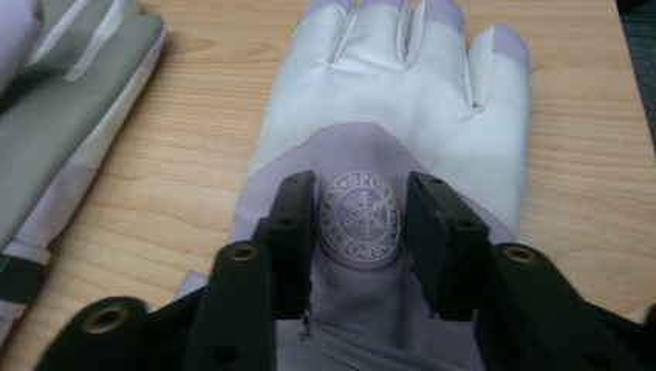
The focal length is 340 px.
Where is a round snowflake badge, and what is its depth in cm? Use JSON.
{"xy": [358, 214], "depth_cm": 9.6}
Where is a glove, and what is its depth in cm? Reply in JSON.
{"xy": [68, 96], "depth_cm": 15.8}
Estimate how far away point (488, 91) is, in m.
0.119
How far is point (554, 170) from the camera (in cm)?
14.4
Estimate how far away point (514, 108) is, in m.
0.117
